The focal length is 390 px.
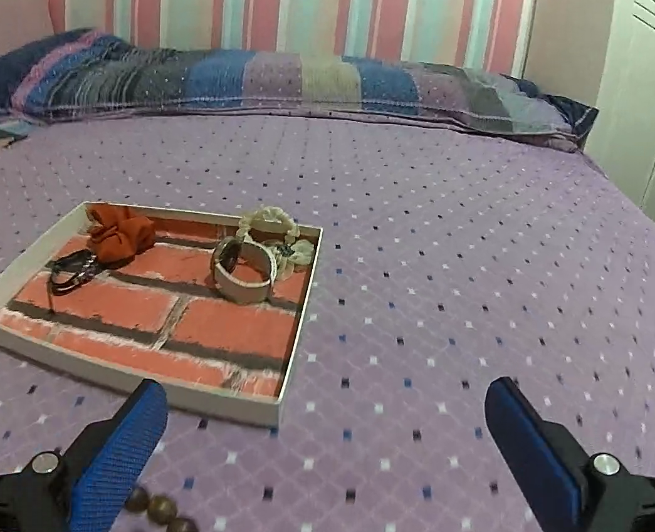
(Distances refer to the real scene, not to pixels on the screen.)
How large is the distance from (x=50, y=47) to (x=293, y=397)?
1.615m

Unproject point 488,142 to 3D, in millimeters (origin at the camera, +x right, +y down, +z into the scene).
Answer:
(461, -355, 1004)

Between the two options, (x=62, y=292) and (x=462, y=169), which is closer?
(x=62, y=292)

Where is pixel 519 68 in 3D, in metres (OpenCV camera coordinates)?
(0.891, -0.919, 1.472)

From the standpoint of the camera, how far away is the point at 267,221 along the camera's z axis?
17.18 inches

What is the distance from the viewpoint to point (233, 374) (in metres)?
0.298

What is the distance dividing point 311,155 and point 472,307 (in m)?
0.460

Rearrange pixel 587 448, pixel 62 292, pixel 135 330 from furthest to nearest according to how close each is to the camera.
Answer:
pixel 62 292, pixel 135 330, pixel 587 448

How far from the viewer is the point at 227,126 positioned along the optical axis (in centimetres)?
88.0

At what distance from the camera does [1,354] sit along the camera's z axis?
0.264 m

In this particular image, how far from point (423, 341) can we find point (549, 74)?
1.492 m

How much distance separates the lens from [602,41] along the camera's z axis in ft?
2.942

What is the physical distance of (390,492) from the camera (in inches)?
8.79

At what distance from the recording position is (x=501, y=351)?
344 mm

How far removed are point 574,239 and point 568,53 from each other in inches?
42.09

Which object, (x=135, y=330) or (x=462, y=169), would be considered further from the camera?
(x=462, y=169)

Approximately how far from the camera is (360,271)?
436mm

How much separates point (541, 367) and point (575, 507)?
318 mm

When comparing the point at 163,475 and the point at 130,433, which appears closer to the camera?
the point at 130,433

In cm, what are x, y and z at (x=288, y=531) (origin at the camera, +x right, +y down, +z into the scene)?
(-2.3, 16.1, 19.5)

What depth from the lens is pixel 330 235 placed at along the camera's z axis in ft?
1.605

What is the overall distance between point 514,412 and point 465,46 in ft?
5.825

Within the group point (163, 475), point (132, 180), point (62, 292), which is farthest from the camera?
point (132, 180)
